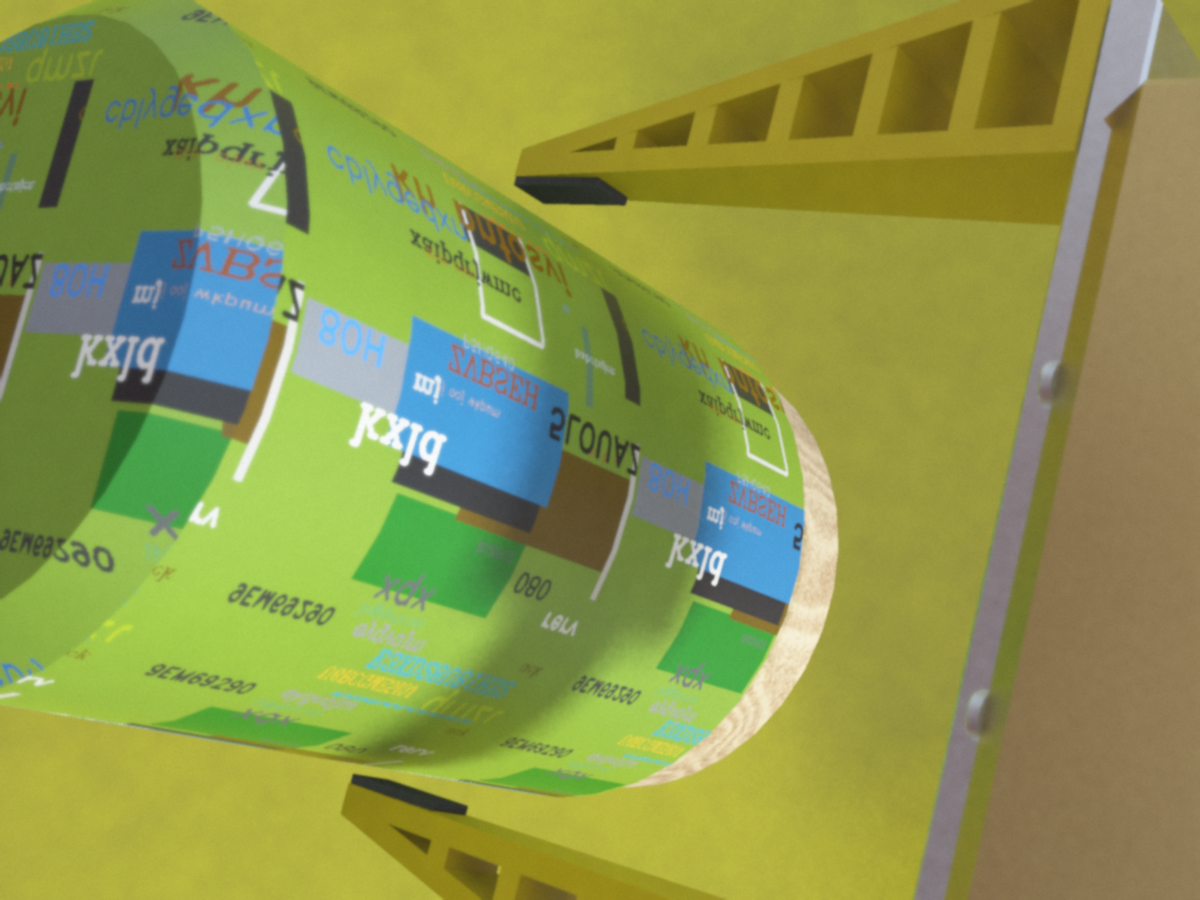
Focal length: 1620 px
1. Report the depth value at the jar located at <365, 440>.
Roughly 6.9 inches
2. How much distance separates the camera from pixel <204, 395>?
Roughly 6.4 inches
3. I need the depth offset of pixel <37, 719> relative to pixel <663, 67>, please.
Roughly -8.2 inches
